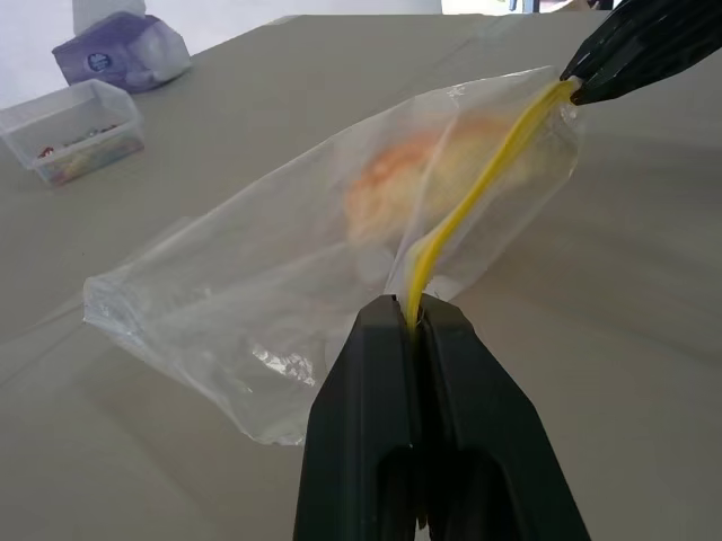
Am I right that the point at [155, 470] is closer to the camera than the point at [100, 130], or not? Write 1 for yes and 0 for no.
1
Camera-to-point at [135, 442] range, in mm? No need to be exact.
166 millimetres
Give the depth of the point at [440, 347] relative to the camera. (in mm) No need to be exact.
71 millimetres
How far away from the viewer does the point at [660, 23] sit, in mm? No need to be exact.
167 millimetres
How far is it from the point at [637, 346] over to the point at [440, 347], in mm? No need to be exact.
126 millimetres
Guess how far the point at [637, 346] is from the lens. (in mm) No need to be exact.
160 millimetres
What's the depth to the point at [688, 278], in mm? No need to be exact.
176 millimetres
